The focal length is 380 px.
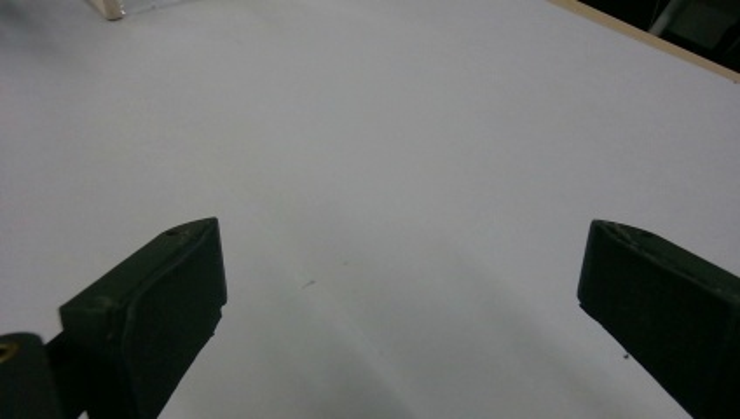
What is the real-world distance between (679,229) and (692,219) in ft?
0.05

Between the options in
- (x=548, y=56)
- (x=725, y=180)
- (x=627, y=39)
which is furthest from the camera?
(x=627, y=39)

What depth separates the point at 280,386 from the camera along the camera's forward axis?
13.9 cm

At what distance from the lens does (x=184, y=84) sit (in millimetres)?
239

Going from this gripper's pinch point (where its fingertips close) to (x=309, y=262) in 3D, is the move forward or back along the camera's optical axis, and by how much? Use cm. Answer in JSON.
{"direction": "forward", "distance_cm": 5.9}

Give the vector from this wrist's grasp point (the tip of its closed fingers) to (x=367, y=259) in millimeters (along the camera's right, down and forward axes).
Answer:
(-10, 17, 64)

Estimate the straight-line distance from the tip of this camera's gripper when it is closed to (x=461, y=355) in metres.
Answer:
0.07

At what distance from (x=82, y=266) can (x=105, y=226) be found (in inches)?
0.82

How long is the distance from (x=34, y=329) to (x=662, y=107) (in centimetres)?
39.1

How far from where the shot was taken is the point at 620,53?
1.075 ft

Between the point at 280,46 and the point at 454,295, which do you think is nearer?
the point at 454,295

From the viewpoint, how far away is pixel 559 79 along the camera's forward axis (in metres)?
0.29

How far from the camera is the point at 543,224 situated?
7.88 inches

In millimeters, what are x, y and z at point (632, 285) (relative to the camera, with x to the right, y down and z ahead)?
(53, 16, 76)

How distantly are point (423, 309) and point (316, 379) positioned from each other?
52 millimetres

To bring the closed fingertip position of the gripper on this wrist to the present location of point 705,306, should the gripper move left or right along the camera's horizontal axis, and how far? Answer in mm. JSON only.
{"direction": "right", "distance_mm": 47}

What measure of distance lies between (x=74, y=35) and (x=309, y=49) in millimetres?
161

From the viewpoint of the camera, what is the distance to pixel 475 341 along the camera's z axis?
0.516 feet

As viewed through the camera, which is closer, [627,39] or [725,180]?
[725,180]

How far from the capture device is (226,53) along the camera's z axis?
26.6 centimetres

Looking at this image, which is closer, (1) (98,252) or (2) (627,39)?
(1) (98,252)

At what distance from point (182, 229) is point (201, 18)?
0.27 m

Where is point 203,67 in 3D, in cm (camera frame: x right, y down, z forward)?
(-11.2, -9.5, 25.4)

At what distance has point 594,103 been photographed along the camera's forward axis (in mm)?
275

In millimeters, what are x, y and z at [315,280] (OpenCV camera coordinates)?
(-24, 31, 167)

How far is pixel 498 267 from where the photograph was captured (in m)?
0.18

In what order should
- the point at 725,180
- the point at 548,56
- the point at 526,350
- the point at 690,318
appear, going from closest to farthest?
1. the point at 690,318
2. the point at 526,350
3. the point at 725,180
4. the point at 548,56
